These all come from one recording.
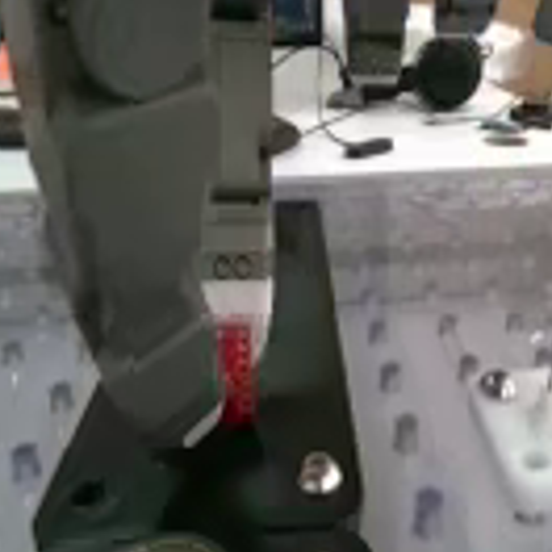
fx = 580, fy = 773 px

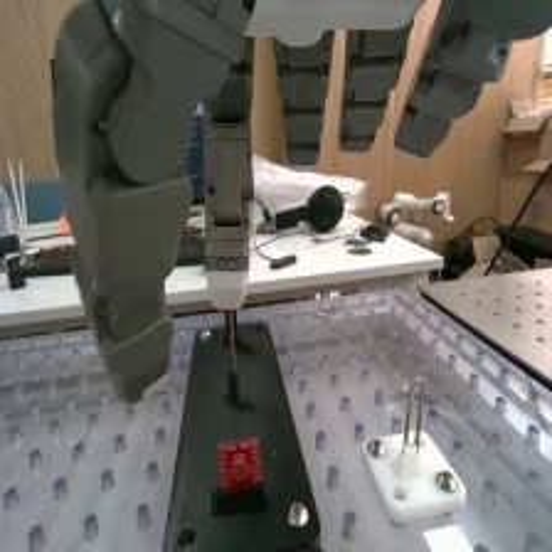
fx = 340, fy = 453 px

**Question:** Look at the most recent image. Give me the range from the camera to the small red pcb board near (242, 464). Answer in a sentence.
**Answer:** The distance from the camera to the small red pcb board near (242, 464) comes out to 0.160 meters.

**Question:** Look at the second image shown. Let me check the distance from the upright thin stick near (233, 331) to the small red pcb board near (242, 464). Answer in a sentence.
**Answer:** From the upright thin stick near (233, 331) to the small red pcb board near (242, 464) it is 0.072 meters.

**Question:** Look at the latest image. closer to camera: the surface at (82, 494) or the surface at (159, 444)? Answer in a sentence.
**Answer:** When the surface at (82, 494) and the surface at (159, 444) are compared by distance to the camera, the closer is the surface at (82, 494).

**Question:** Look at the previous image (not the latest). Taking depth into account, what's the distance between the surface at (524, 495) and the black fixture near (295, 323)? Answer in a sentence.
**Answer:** Between the surface at (524, 495) and the black fixture near (295, 323), the distance is 0.083 meters.

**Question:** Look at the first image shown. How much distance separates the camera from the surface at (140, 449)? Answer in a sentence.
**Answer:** Looking through the camera, the surface at (140, 449) is about 0.139 meters away.

